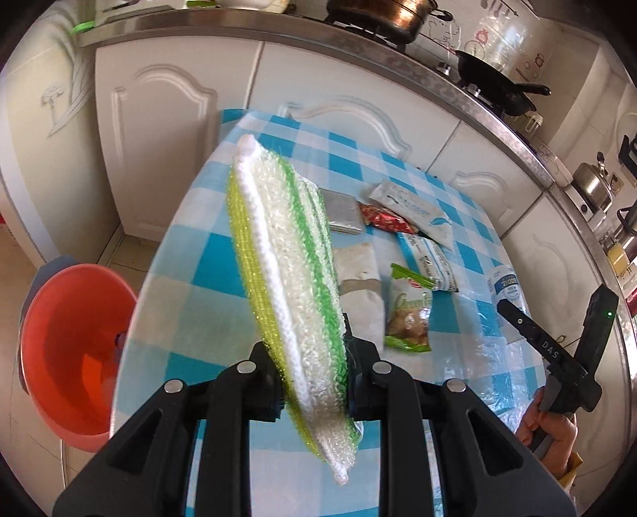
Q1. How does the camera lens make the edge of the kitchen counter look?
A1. The wide-angle lens makes the counter edge look strongly curved.

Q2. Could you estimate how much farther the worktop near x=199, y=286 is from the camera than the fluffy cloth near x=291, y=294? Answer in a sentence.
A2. Subtracting the depth of the fluffy cloth near x=291, y=294 from that of the worktop near x=199, y=286 gives 97 mm.

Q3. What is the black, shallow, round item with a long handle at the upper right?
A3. A frying pan

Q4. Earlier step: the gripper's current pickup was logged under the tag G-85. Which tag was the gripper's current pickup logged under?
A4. G-85

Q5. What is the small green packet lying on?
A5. The blue and white checked table

